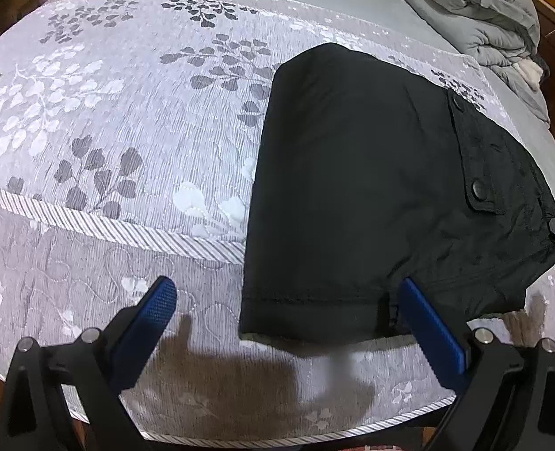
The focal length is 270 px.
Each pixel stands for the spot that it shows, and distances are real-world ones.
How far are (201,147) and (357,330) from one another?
18.9 centimetres

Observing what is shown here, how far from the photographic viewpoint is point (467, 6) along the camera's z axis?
580 millimetres

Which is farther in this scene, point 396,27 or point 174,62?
point 396,27

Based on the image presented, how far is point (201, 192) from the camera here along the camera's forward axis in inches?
8.25

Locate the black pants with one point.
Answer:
(374, 197)

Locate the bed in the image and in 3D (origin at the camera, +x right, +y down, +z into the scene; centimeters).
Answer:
(109,135), at (-15.3, -7.7, 20.2)

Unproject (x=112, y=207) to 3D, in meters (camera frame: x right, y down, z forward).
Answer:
(-0.127, -0.012, 0.183)

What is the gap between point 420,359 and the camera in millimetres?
202

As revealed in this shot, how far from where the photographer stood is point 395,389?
0.19 m

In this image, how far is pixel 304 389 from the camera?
0.17 m

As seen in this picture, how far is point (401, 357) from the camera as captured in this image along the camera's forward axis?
0.20 m

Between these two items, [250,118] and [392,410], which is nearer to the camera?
[392,410]

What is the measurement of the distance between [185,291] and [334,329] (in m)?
0.10

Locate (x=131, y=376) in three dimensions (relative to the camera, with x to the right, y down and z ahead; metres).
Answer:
(-0.049, 0.052, 0.071)

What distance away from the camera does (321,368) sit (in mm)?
181

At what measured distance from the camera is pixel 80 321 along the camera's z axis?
14.5 centimetres

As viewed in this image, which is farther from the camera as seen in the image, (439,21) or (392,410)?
(439,21)

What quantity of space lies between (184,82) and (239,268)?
8.14 inches

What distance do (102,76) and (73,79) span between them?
0.04m
